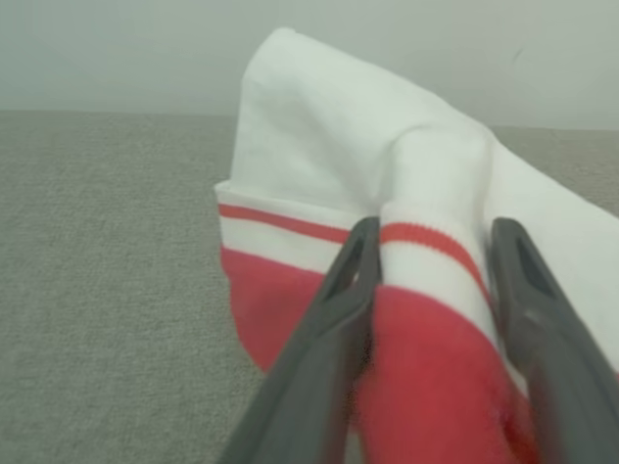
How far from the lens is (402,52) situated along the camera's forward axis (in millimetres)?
463

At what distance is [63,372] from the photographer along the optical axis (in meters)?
0.196

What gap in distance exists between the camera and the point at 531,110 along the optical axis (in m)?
0.506

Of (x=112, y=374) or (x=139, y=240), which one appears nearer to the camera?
(x=112, y=374)

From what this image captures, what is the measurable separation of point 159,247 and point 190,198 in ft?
0.130

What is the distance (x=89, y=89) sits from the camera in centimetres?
49.3

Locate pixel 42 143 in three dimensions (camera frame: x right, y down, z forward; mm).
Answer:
(-159, -55, 323)

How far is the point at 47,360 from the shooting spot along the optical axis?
0.655ft

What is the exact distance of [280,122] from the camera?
0.421 ft

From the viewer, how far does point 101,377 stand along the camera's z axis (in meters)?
0.193

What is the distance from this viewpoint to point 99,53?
468mm

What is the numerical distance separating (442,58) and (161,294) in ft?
1.221

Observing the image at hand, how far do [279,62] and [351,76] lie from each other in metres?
0.019

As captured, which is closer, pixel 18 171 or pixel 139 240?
pixel 139 240

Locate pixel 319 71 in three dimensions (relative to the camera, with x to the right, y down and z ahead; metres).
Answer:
(0.002, -0.041, 0.122)

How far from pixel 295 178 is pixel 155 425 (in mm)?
103

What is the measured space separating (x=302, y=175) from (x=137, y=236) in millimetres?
145

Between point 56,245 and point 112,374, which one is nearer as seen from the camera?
point 112,374

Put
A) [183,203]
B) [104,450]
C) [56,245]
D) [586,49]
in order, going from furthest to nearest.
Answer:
[586,49] → [183,203] → [56,245] → [104,450]

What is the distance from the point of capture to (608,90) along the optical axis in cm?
48.8

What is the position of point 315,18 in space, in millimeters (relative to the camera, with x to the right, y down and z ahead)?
(4, -200, 442)

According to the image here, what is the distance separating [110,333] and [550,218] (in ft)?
0.559

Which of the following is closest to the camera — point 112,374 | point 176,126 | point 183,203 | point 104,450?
point 104,450
